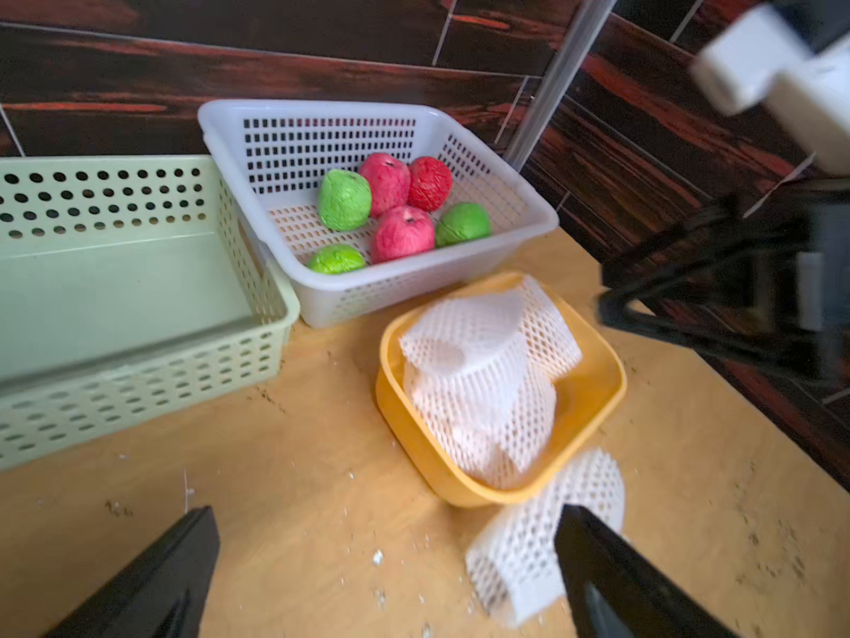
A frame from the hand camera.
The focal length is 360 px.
the yellow tub located at (597, 387) side relative to gripper (left/right): right
depth of the yellow tub located at (597, 387): 36.4 cm
